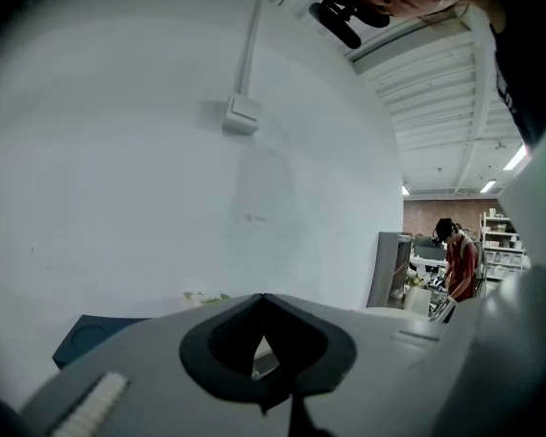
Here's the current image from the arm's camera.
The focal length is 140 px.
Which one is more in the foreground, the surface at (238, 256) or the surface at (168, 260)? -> The surface at (168, 260) is closer.
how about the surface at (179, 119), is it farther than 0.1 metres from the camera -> yes
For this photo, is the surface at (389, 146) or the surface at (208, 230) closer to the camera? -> The surface at (208, 230) is nearer.
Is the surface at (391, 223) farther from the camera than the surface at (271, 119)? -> yes
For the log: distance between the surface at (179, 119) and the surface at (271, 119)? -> Best guess: 0.256 metres.
